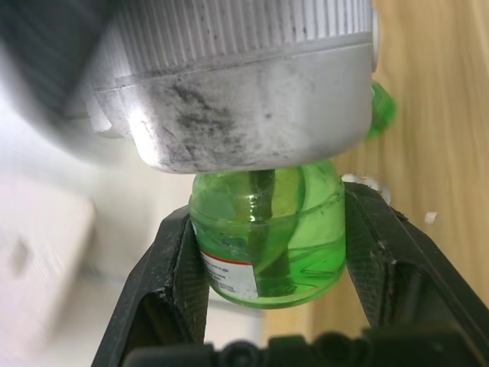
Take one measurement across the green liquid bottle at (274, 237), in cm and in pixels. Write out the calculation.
True size ≈ 3.8 cm
Edge pixels: (199, 246), (345, 229)
Size in the image = sqrt((345 - 199)^2 + (246 - 229)^2) = 147 px
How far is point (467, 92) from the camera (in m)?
0.21
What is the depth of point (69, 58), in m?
0.07
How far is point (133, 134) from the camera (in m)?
0.07
